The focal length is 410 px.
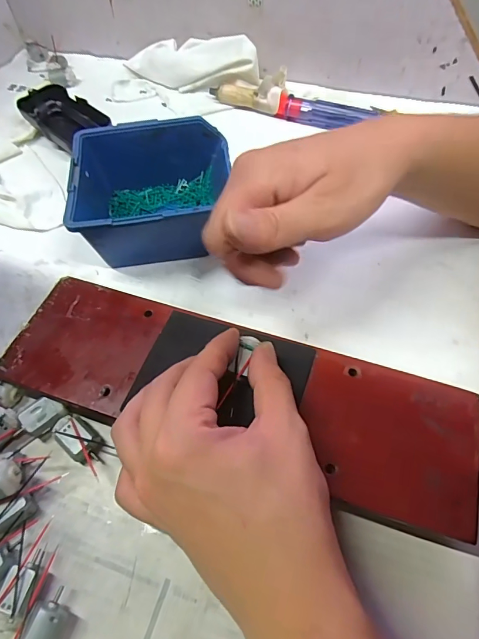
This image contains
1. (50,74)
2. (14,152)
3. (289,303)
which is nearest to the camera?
(289,303)

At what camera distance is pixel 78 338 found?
0.897ft

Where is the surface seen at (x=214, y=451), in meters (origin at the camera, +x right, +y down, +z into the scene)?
(-0.010, 0.055, 0.169)

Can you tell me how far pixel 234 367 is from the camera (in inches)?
9.44

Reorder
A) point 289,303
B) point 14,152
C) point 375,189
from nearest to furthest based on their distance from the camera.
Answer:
point 375,189 < point 289,303 < point 14,152

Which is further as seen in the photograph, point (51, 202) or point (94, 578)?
point (51, 202)

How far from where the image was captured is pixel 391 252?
33.1cm

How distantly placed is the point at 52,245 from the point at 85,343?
0.409ft

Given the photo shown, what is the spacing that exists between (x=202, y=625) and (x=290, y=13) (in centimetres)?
50.9

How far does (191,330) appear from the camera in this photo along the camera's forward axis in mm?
265

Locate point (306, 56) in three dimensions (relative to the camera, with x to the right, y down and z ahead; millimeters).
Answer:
(71, -279, 432)

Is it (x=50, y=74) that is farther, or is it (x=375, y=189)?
(x=50, y=74)

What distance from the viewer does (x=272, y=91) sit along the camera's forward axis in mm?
414

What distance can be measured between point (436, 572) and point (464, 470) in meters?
0.06

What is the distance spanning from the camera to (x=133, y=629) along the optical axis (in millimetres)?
209

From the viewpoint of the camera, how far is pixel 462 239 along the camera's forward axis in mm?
334

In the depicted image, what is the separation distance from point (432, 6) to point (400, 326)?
305 mm

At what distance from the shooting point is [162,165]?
0.36m

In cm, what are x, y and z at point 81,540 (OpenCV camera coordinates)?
(-9.0, 12.6, 23.2)

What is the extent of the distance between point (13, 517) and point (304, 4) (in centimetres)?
49.2

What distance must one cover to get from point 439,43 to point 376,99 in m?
0.07

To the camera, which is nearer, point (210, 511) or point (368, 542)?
point (210, 511)

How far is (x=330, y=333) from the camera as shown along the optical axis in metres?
0.30
